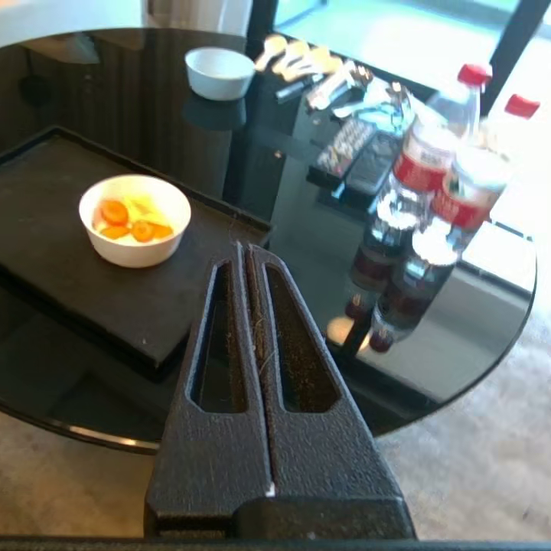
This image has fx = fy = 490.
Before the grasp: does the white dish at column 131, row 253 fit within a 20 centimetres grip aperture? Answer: yes
